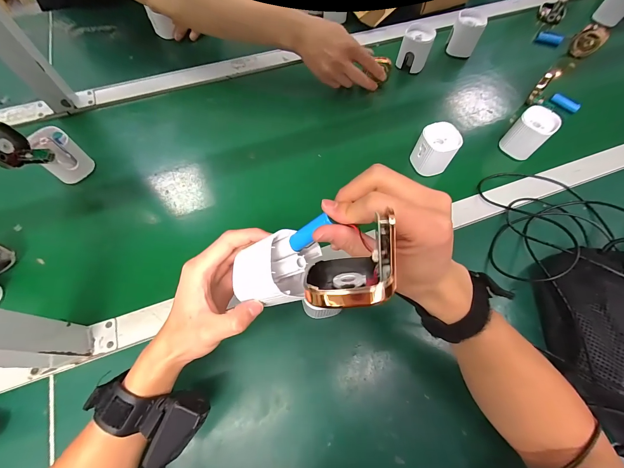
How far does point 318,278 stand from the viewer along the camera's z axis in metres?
0.199

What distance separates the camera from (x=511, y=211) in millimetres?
447

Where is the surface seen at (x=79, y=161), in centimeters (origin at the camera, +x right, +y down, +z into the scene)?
(-36.6, -11.4, 45.7)

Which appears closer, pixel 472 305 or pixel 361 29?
pixel 472 305

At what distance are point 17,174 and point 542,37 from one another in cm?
113.8

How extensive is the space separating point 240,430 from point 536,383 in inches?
11.85

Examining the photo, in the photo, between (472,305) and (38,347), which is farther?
(38,347)

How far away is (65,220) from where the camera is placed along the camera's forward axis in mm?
459

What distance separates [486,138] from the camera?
1.784 ft

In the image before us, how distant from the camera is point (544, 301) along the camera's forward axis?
382mm

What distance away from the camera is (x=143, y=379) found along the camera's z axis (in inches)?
9.77

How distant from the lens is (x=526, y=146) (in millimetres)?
494

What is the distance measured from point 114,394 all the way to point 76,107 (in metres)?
0.536

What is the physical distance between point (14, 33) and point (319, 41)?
1.468 feet

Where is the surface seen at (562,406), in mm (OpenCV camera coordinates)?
(225, 156, 261)

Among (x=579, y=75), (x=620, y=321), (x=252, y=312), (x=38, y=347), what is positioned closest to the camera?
(x=252, y=312)

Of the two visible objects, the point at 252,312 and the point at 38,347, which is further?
the point at 38,347

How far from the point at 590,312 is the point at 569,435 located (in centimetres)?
15.7

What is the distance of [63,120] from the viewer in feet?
1.772

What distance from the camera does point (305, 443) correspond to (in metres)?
0.325

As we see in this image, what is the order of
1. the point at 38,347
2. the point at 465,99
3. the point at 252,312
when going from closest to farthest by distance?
the point at 252,312 < the point at 38,347 < the point at 465,99

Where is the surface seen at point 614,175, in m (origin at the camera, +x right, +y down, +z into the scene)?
(0.515, -0.099, 0.494)

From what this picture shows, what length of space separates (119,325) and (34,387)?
0.105 m
